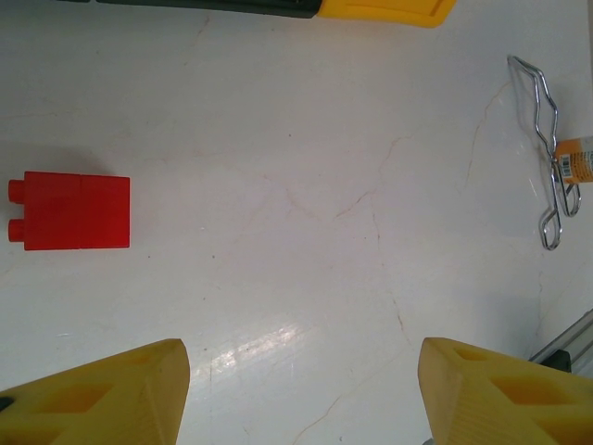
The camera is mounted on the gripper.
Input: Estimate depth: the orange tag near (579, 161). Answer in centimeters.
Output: 41.2
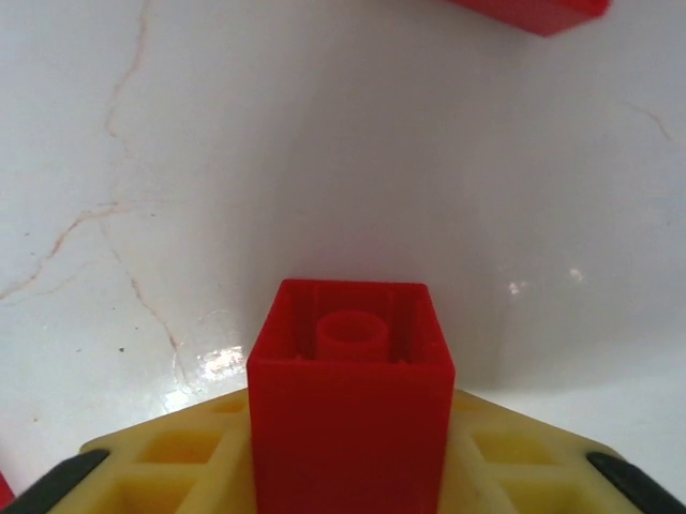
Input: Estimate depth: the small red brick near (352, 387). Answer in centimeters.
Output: 6.6
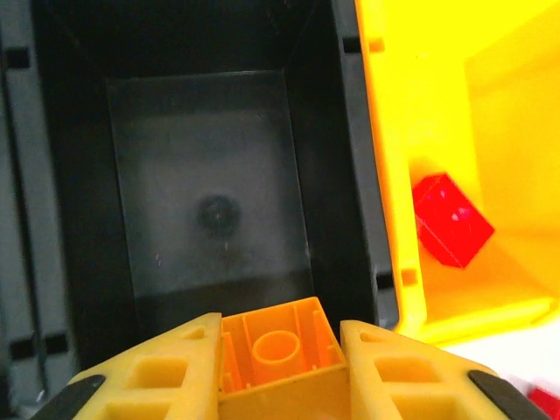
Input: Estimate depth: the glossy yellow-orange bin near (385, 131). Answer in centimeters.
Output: 12.9
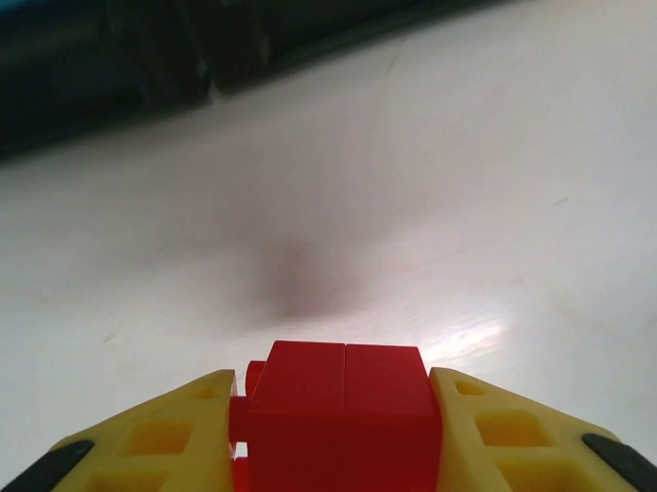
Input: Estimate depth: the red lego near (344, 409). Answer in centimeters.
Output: 7.5
